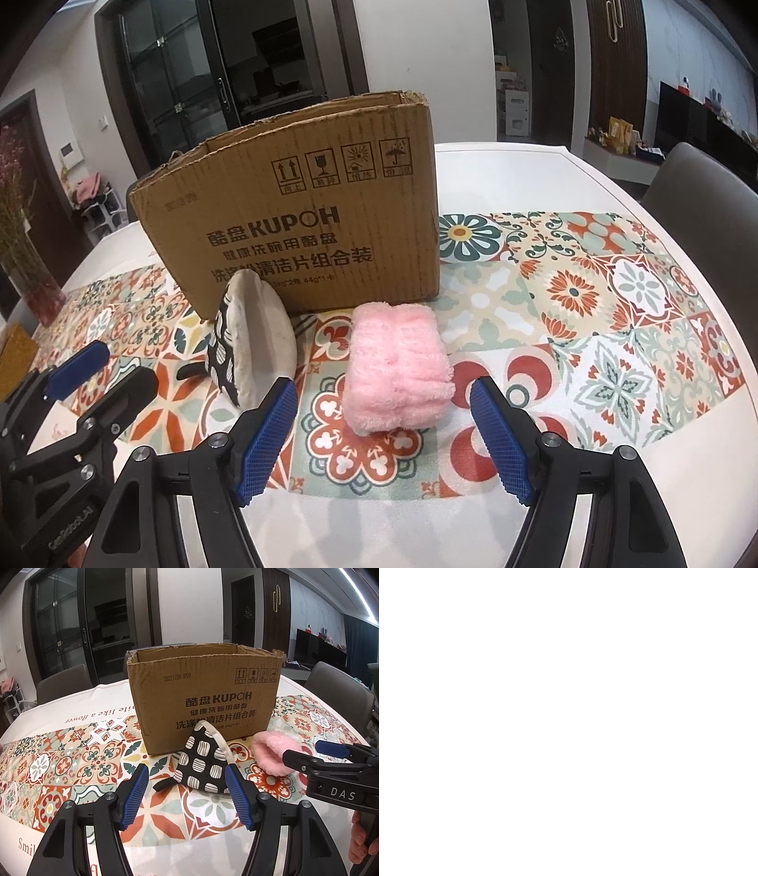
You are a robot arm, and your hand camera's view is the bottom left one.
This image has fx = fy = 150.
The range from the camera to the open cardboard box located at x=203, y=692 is 19.8 centimetres.
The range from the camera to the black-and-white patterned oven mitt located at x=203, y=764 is 18.9 centimetres.
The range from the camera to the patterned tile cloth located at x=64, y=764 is 22.4 centimetres.
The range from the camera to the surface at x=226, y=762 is 17.4 centimetres.
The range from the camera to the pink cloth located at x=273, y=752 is 19.8 centimetres.
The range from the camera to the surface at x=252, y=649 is 27.1 centimetres.
